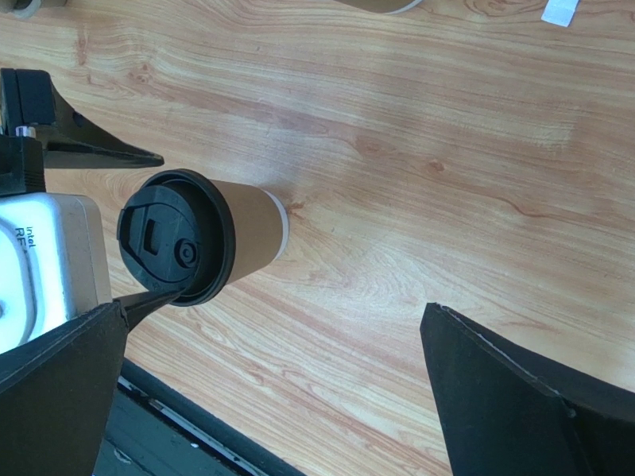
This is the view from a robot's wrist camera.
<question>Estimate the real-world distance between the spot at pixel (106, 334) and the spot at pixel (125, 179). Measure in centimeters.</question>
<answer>38.0</answer>
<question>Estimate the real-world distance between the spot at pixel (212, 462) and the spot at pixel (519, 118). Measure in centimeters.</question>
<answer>37.8</answer>
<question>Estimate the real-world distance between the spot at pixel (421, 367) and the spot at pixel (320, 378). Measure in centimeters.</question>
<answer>8.1</answer>
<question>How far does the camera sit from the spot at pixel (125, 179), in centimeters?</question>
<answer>47.7</answer>
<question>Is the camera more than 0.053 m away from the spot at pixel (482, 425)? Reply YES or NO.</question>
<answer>YES.</answer>
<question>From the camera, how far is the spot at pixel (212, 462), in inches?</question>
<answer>18.0</answer>
